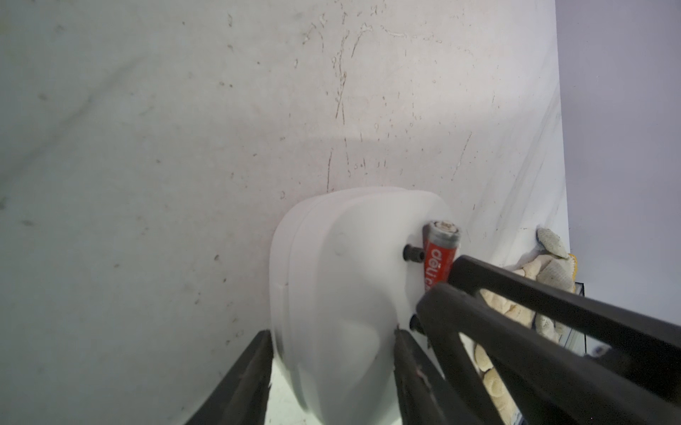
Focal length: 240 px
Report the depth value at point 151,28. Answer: In this image, the depth of point 151,28 is roughly 8.1 cm.
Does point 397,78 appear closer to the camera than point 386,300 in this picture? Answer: No
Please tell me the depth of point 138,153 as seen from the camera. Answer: By my estimate, point 138,153 is 7.9 cm from the camera.
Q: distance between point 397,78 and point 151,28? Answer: In the real scene, point 397,78 and point 151,28 are separated by 12.9 cm, point to point.
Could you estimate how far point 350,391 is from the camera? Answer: The depth of point 350,391 is 8.5 cm.
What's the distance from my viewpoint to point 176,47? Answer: By my estimate, point 176,47 is 8.5 cm from the camera.
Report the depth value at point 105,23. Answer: Along the camera's viewing axis, point 105,23 is 7.4 cm out.
